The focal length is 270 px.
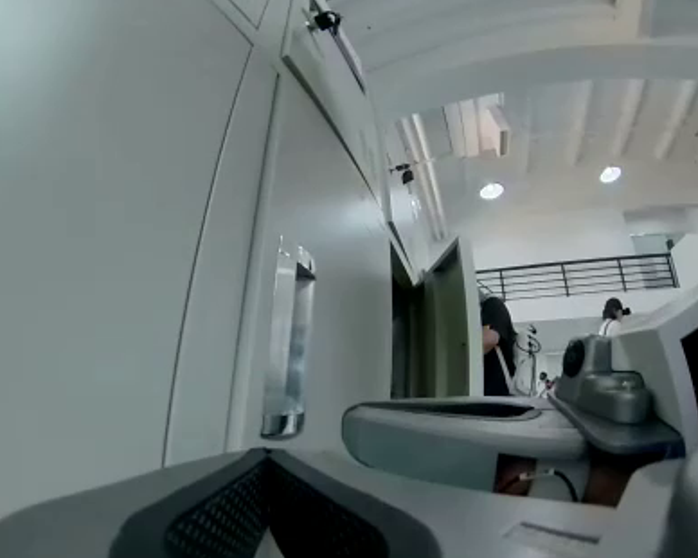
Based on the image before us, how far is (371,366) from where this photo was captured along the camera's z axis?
0.948ft

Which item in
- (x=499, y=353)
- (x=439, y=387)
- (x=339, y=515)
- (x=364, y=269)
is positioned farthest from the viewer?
(x=499, y=353)

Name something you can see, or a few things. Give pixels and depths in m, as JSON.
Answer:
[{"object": "similar handle", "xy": [286, 341], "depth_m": 0.148}]

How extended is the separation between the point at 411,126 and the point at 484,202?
291.6cm

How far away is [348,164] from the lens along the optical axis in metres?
0.308

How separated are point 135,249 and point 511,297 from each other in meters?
7.124

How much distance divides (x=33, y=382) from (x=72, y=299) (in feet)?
0.087

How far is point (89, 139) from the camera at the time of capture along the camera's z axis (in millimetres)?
60

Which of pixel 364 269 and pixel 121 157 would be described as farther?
pixel 364 269

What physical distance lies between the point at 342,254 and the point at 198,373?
0.575 ft

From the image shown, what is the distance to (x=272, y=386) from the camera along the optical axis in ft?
0.424

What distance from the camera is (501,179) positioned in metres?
5.572

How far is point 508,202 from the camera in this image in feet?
20.004

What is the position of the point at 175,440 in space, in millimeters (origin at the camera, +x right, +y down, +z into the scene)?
(-60, 59, 73)

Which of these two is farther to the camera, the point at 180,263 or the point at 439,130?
the point at 439,130

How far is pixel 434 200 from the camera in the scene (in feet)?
19.802

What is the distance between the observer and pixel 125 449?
5.5cm

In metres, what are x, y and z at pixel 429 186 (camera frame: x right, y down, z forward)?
(1.673, -1.893, 5.718)
